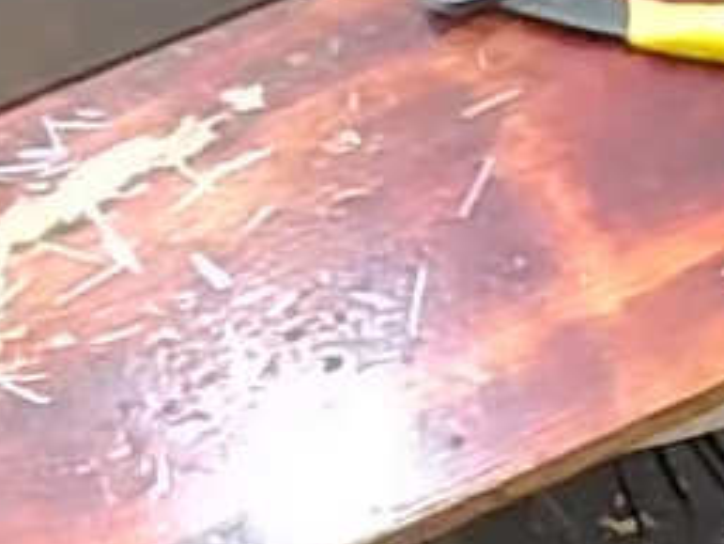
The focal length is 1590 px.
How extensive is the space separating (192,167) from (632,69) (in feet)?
0.35

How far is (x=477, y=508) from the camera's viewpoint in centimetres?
33.7

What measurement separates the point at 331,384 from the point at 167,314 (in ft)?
0.13

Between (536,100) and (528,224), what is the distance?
0.03 metres

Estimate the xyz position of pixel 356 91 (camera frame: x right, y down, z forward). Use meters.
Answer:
(-0.001, -0.043, 0.384)

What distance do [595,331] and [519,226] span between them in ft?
0.10

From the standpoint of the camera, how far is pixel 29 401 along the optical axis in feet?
1.17

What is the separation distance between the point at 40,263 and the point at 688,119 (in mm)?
154

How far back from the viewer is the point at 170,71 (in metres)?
0.39

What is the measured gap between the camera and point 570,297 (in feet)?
1.16

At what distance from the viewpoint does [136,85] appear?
1.278 ft

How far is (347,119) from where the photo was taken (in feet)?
1.25

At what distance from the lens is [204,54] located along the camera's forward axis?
0.39 meters

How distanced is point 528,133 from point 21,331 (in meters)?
0.12

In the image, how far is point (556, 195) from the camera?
36.5 centimetres

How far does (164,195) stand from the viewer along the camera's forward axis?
14.80 inches

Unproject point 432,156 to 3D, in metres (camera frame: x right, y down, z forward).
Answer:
(0.017, -0.027, 0.374)

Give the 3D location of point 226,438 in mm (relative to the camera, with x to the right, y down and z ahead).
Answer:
(-29, 36, 348)
